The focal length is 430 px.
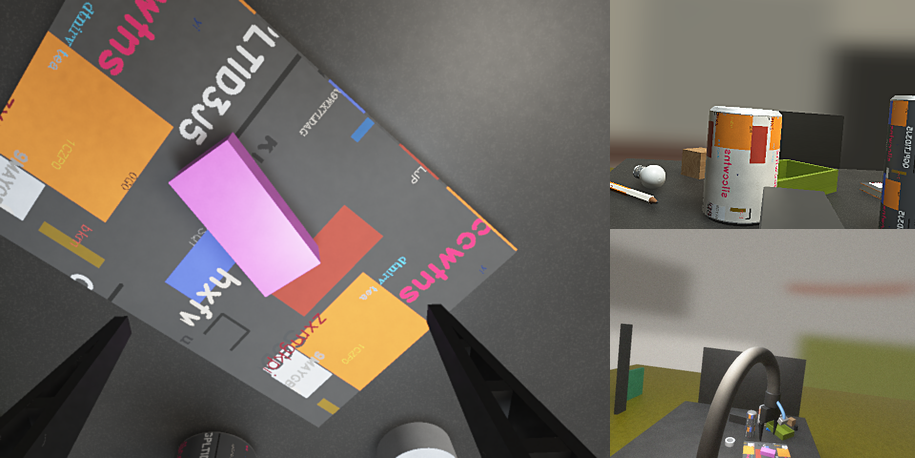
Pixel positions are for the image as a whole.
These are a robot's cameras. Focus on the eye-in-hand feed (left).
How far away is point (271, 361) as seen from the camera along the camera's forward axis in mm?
237

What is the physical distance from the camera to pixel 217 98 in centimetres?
18.1

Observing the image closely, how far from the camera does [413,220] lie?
206 mm

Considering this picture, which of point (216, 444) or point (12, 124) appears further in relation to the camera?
point (216, 444)

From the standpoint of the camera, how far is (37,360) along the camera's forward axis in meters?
0.24

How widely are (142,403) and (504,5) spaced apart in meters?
0.28

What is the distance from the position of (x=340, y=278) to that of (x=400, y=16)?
122mm

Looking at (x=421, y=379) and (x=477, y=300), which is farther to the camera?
(x=421, y=379)

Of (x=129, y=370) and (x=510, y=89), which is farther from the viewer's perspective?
(x=129, y=370)

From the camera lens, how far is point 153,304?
221 mm

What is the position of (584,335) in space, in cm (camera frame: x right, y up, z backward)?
(16.2, -6.2, -24.9)

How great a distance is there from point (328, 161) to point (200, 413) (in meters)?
0.18

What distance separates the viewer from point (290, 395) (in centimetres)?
24.7

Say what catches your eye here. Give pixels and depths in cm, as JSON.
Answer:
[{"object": "block", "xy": [247, 215], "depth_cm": 18.4}, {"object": "book", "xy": [311, 141], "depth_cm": 19.0}]

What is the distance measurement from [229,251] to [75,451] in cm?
19.3

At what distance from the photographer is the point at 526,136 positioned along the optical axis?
202 millimetres

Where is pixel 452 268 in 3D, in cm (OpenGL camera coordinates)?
(7.5, -1.9, -21.7)

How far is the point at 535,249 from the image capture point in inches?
8.87
